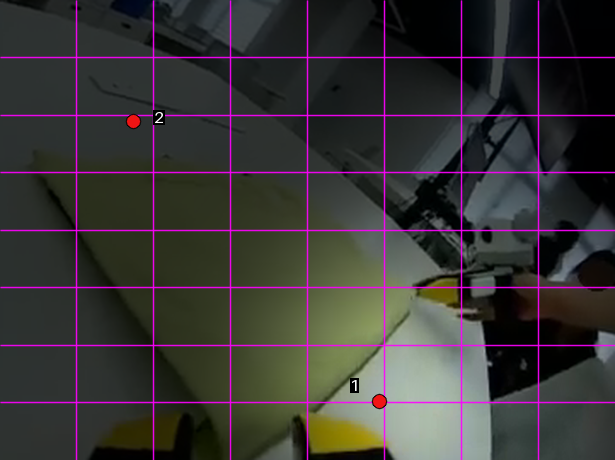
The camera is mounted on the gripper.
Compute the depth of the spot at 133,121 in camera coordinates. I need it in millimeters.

336

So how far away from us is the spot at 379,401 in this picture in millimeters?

221

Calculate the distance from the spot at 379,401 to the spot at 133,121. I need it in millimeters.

346

